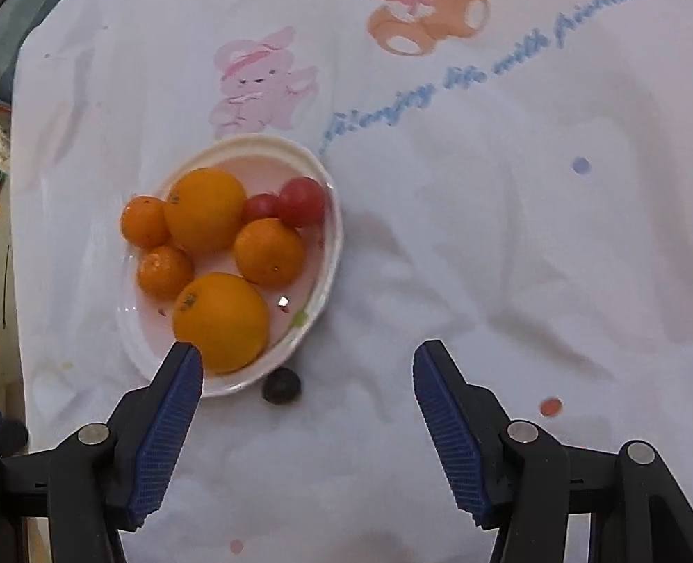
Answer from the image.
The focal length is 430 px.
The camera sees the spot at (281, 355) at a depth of twenty-four centimetres.
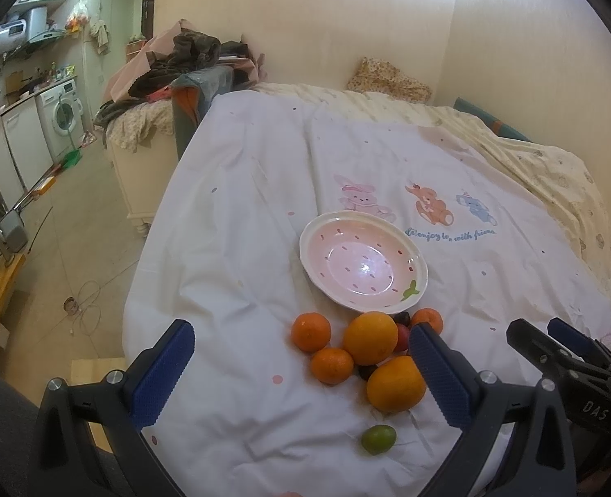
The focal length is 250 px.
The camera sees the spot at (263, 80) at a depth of one hundred twenty centimetres.
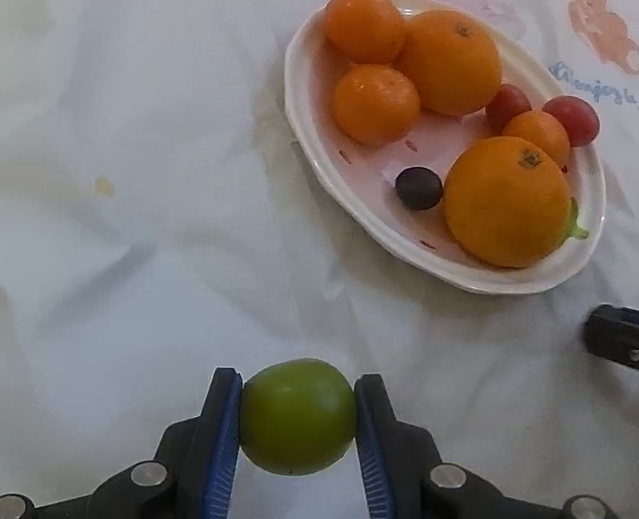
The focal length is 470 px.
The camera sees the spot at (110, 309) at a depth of sixteen centimetres.
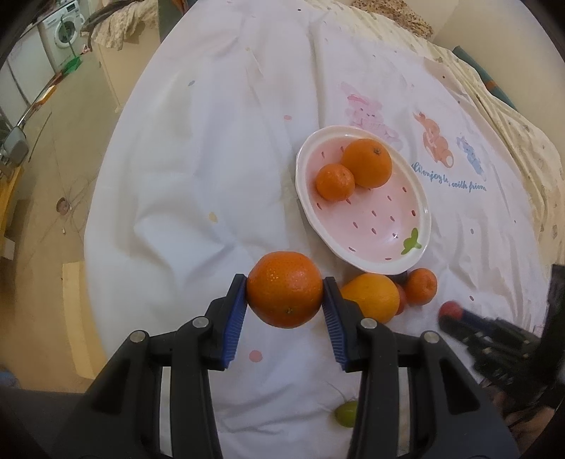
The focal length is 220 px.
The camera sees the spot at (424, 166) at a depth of thirty centimetres.
